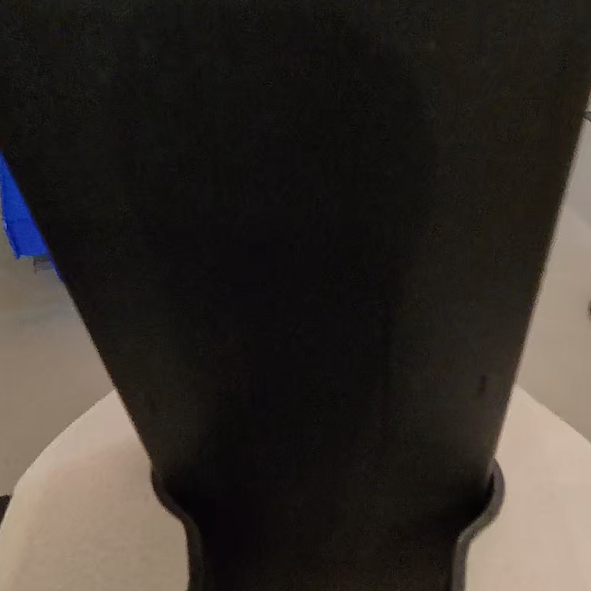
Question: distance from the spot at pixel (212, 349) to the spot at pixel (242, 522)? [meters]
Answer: 0.033

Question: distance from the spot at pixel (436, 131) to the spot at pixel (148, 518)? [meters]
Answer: 0.061

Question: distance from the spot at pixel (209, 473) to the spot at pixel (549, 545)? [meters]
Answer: 0.047

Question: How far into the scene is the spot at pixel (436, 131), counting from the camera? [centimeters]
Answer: 5.5

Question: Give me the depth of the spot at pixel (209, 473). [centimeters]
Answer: 8.2

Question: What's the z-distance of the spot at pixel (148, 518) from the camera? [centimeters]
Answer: 8.1

